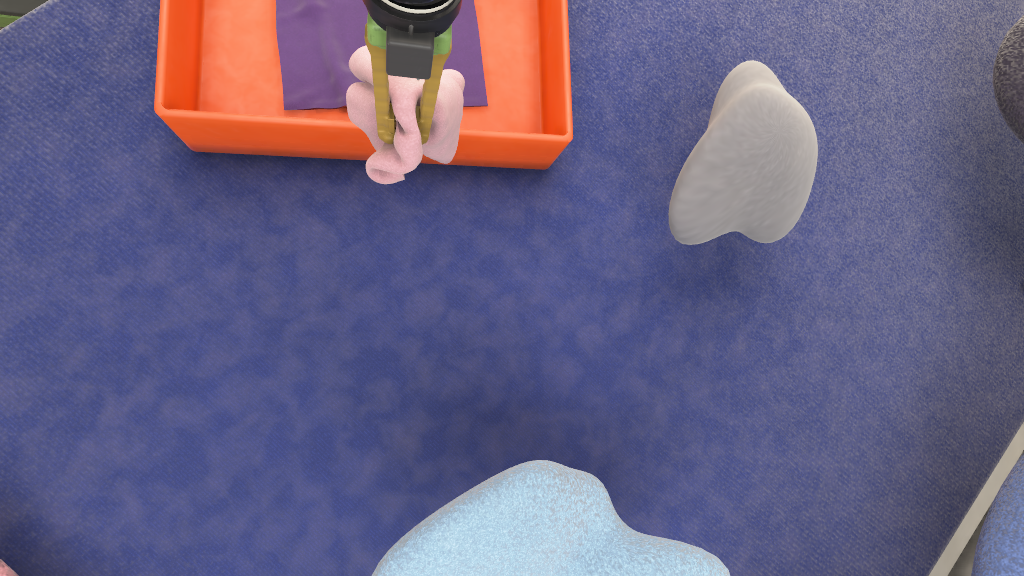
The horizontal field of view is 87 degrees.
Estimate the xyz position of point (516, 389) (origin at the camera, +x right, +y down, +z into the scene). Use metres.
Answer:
(0.008, 0.180, 0.958)

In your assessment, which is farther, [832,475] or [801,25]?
[801,25]

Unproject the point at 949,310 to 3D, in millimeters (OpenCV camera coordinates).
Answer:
(966, 50, 1191)

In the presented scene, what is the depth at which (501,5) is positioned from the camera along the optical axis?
1035mm

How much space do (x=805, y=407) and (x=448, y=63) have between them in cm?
96.5

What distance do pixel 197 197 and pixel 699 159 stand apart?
797 millimetres

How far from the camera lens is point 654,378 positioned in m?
1.018

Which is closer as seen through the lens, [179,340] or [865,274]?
[179,340]

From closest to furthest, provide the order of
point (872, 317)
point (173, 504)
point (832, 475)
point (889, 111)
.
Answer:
point (173, 504), point (832, 475), point (872, 317), point (889, 111)

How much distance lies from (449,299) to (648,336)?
384 mm

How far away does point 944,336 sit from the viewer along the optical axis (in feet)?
3.867

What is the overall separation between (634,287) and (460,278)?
33.4cm

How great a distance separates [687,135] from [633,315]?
0.393 metres

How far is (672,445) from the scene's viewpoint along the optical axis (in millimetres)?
1009

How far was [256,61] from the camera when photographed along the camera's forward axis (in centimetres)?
92.1

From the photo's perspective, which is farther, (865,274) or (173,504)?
(865,274)

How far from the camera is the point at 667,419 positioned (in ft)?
3.324

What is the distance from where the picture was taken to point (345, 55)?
3.120 ft

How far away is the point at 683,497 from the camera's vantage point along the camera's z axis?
100.1cm

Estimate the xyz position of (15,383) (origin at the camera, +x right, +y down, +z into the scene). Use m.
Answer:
(-0.733, 0.141, 0.796)

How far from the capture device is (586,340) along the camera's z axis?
99.8 centimetres

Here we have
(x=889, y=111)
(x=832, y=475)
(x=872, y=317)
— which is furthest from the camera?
(x=889, y=111)

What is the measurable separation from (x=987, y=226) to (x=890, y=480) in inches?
25.27
